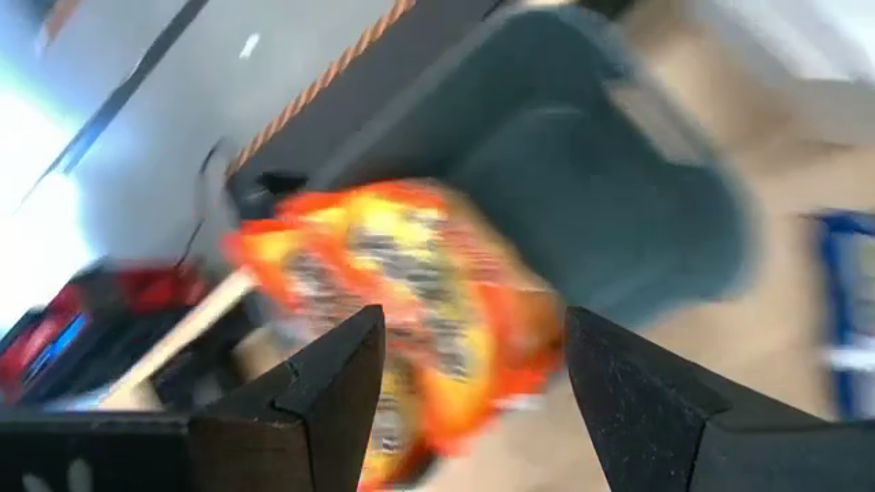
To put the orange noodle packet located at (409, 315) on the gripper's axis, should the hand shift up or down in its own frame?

down

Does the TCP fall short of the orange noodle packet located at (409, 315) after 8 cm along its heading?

no

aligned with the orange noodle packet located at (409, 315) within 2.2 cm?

no

